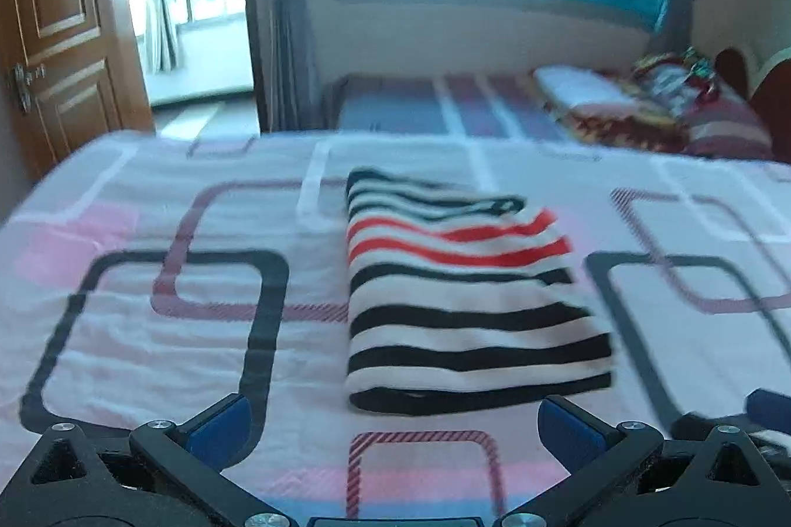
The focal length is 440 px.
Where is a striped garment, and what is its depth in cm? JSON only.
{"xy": [469, 314], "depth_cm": 34.9}
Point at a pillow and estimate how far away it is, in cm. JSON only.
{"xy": [725, 127], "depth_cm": 128.7}
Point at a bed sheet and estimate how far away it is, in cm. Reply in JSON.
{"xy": [114, 304], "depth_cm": 38.9}
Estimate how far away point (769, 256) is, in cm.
48.7
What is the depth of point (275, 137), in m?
0.66
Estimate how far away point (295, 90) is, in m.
1.77
